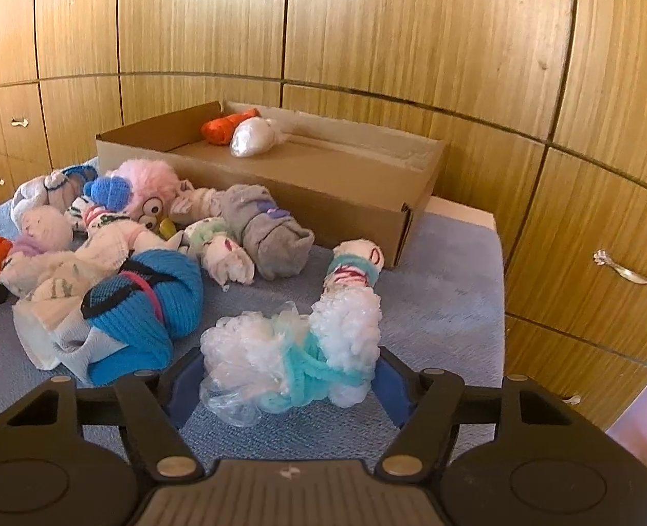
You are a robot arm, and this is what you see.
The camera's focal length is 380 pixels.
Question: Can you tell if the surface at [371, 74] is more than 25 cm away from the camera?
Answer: Yes

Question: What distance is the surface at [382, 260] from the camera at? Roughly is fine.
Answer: 22 cm

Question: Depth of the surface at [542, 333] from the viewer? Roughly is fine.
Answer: 48 cm

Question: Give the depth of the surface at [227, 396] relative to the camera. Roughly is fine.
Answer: 11 cm

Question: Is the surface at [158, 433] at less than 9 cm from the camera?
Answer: Yes

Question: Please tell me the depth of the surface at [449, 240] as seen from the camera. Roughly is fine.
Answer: 29 cm

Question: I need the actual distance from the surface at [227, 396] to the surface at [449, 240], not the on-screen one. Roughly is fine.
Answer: 23 cm

